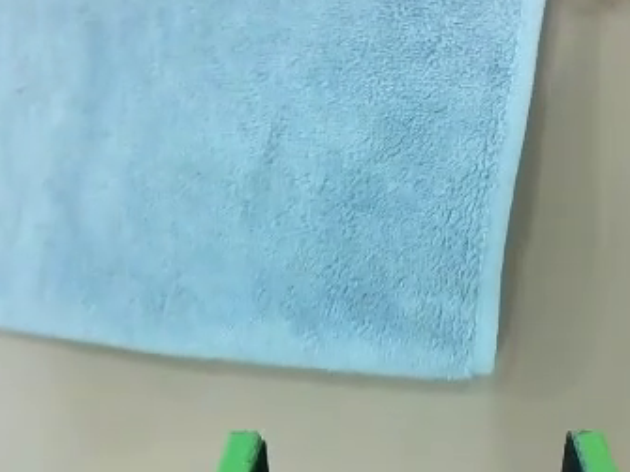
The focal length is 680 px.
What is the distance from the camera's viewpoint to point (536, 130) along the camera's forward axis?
206mm

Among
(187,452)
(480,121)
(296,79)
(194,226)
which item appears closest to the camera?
(480,121)

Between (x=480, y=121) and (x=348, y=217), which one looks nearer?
(x=480, y=121)

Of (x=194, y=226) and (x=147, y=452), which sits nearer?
(x=194, y=226)

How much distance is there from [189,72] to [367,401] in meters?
0.133

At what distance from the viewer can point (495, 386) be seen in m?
0.223

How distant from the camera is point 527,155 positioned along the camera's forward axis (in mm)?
208

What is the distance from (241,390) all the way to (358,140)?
0.104m

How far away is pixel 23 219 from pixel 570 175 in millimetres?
214

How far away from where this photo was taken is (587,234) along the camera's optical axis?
0.206 meters

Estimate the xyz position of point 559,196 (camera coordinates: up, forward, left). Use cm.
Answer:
(1.3, 20.7, -7.7)

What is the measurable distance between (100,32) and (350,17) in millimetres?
98

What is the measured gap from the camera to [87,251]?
0.261 metres

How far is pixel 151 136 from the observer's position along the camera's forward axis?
9.61 inches

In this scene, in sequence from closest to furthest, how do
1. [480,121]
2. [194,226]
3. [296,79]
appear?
[480,121]
[296,79]
[194,226]

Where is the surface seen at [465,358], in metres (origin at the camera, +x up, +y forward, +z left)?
(-0.040, 0.218, -0.049)

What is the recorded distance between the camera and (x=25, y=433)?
0.297 metres

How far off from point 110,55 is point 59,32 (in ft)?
0.094

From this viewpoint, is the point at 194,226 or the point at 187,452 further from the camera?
the point at 187,452

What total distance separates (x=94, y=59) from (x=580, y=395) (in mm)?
215

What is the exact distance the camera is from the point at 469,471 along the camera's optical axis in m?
0.232

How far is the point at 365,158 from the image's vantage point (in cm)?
22.1

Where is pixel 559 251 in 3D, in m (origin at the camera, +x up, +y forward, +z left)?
(-0.005, 0.209, -0.078)
